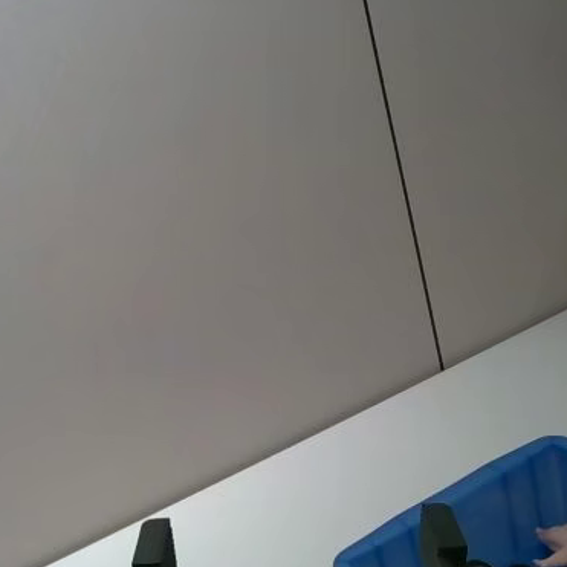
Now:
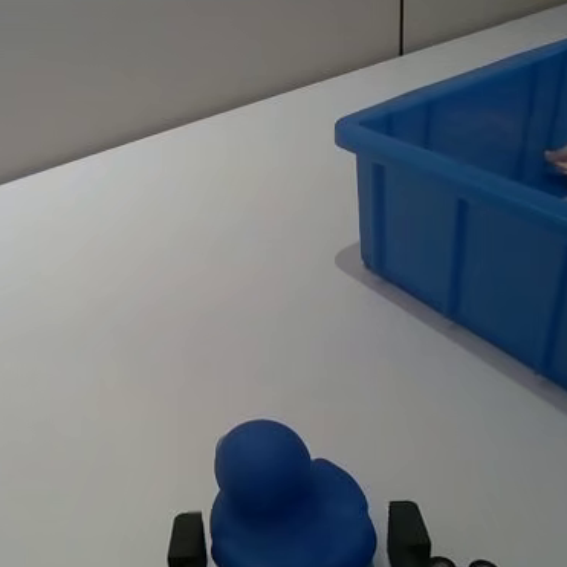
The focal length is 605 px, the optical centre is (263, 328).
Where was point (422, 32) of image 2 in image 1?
[458, 346]
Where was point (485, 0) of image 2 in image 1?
[514, 310]
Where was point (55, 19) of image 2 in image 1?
[151, 407]
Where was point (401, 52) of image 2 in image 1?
[441, 366]
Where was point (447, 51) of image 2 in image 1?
[482, 363]
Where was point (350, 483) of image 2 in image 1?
out of view
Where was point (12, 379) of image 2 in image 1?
out of view
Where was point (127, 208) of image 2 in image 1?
out of view
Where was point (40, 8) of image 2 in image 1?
[139, 403]
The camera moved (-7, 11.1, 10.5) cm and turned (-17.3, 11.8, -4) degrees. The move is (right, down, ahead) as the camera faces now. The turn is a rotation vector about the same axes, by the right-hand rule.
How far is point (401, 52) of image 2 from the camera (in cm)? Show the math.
Match in image 1: (441, 366)
Lens distortion: small
With the camera's turn undone = (441, 366) rotated by (17.3, -11.8, 4) degrees = (317, 190)
Disparity in y = 190 − 52 = 138 px
Pixels from centre = 190 − 328 = -138 px
Depth = (focal length × move down − pixels from centre × move ahead) ÷ disparity = (605 × 11.1 − (-138) × 10.5) ÷ 138 = (6715.5 − (-1449)) ÷ 138 = 8164.5 ÷ 138 = 59.2 cm
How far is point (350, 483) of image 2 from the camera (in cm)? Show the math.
Match in image 1: out of view, so can't triangulate
Depth ≈ 17.4 cm
